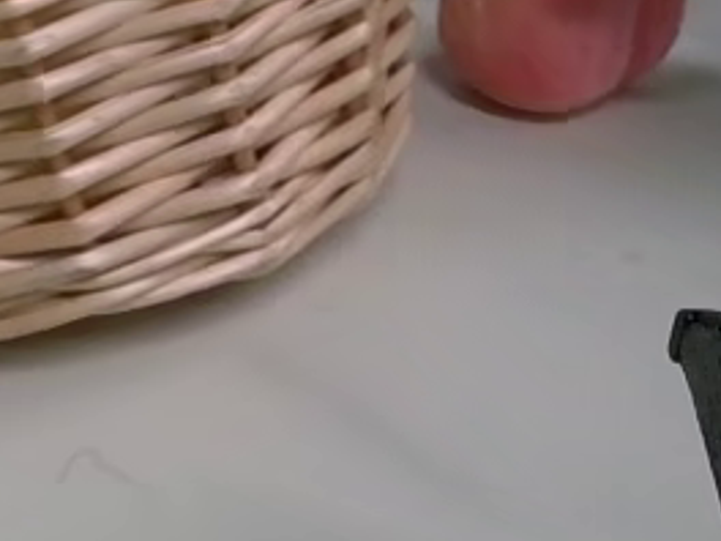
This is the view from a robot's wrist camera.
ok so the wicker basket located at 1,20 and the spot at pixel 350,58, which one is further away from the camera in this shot I think the spot at pixel 350,58.
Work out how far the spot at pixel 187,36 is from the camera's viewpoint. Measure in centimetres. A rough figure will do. Approximately 19 centimetres.
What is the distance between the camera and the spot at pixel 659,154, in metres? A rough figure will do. The depth is 0.30 metres.
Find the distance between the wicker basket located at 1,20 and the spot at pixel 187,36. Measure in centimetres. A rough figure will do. Around 3 centimetres.
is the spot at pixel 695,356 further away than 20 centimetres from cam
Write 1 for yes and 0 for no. 0
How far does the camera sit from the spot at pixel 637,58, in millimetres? The depth is 313 millimetres.
